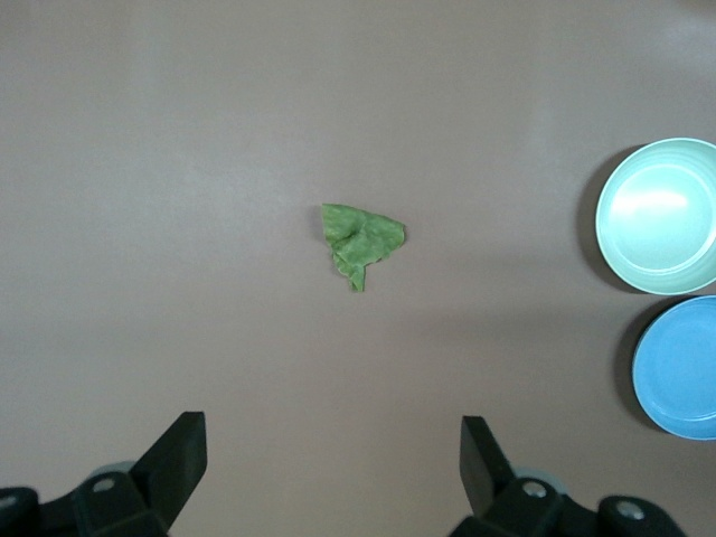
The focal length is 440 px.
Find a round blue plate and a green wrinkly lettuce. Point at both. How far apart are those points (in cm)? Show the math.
Round blue plate: at (676, 367), depth: about 58.4 cm
Green wrinkly lettuce: at (360, 241), depth: about 56.5 cm
Gap in the image plane: about 46.1 cm
Depth gap = 58.4 - 56.5 = 1.9 cm
Distance = sqrt(gap in the image plane^2 + depth gap^2) = sqrt(46.1^2 + 1.9^2) = 46.1 cm
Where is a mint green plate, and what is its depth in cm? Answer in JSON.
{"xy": [657, 216], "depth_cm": 55.8}
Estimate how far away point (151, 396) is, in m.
0.602
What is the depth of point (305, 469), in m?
0.610
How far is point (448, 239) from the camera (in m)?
0.576
